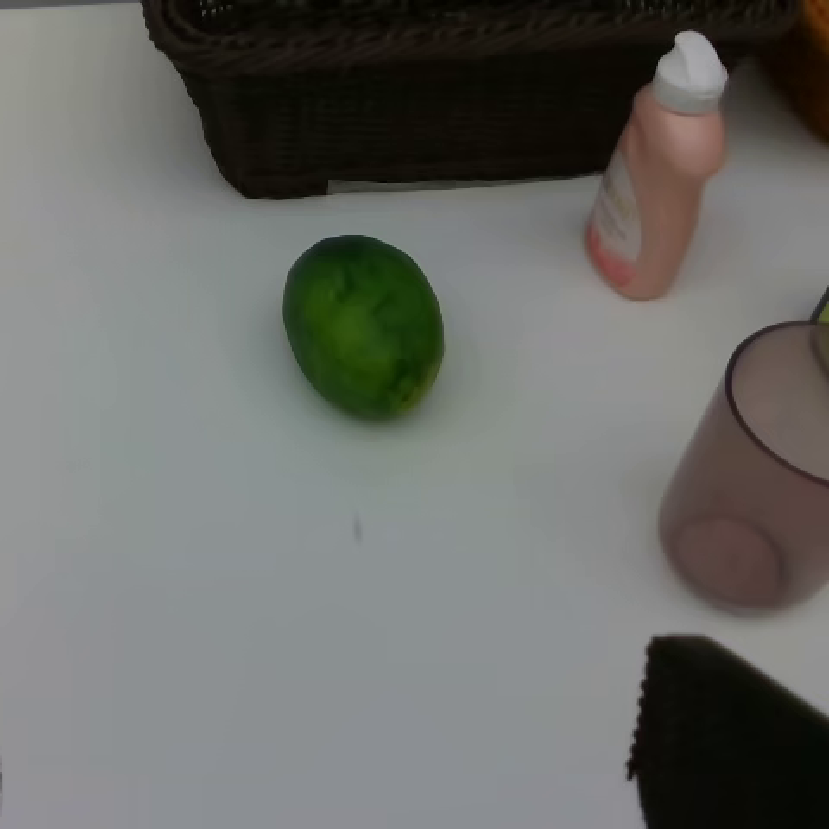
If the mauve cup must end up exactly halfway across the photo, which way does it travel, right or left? Left
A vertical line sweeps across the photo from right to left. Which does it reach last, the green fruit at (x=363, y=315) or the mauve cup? The green fruit
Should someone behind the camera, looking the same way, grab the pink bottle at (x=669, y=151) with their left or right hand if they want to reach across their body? Left
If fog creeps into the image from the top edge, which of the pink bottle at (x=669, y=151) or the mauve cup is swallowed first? The pink bottle
